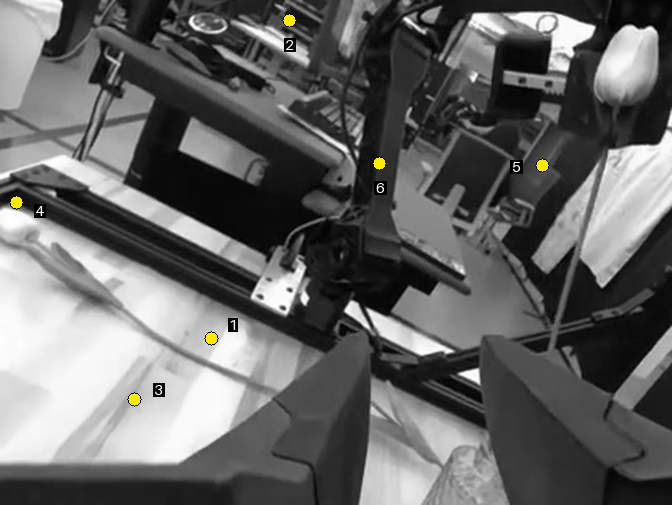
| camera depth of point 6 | 23.3 inches |
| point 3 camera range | 17.3 inches |
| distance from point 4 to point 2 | 209.0 inches |
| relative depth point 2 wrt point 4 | 188.4 inches |
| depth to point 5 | 210.9 inches |
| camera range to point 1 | 22.1 inches |
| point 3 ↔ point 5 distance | 218.3 inches |
